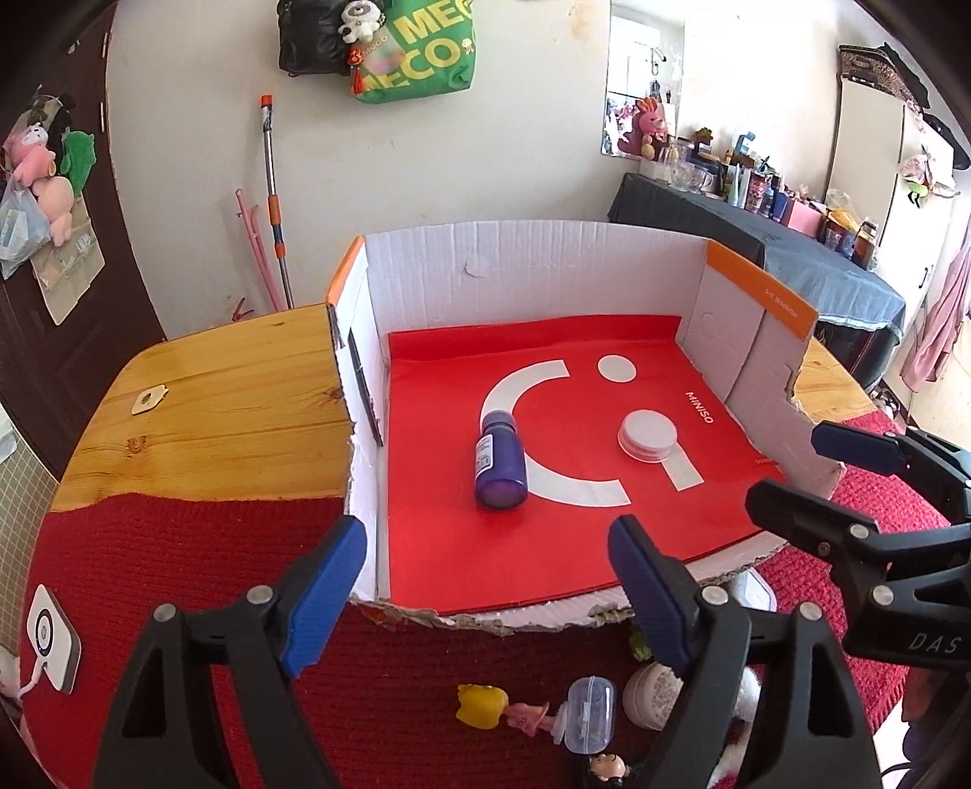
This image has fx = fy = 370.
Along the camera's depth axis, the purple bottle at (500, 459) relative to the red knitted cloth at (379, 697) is farther.
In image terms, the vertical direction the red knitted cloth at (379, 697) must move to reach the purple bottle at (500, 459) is up.
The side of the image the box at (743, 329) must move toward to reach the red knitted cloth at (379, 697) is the left.
